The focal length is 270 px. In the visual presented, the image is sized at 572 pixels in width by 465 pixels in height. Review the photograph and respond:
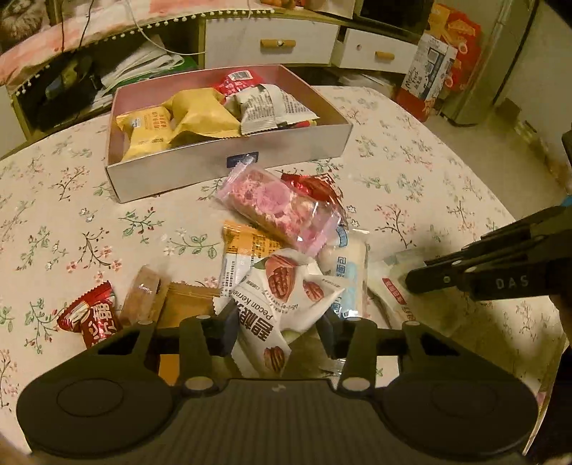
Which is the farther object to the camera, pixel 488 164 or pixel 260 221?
pixel 488 164

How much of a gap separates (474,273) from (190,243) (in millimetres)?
202

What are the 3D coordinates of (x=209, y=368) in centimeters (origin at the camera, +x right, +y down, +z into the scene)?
(-1.9, 3.4, 6.7)

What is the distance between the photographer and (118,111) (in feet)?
0.87

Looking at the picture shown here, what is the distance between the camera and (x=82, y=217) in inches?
8.04

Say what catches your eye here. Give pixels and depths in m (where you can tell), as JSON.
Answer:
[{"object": "red candy", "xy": [93, 315], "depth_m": 0.138}, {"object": "white pecan packet", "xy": [279, 286], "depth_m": 0.142}, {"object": "white-and-blue packet", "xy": [350, 272]}, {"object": "pink packet", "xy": [279, 211], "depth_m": 0.200}, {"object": "orange-and-white packet", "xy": [243, 254], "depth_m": 0.196}, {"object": "silver box", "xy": [224, 170], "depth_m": 0.248}]

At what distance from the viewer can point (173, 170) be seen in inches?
8.68

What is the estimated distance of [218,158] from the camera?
233 millimetres

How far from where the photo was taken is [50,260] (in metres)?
0.17

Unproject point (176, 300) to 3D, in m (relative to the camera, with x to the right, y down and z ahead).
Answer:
(-0.073, 0.040, 0.179)

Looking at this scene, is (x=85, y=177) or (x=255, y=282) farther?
(x=85, y=177)

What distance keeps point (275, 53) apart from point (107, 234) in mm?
785

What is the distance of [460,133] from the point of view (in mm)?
1207

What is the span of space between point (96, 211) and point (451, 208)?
1.317 ft

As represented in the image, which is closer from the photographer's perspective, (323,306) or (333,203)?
(323,306)

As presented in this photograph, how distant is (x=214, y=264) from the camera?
0.20 metres

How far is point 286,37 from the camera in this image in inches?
25.63

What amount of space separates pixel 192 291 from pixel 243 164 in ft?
0.40
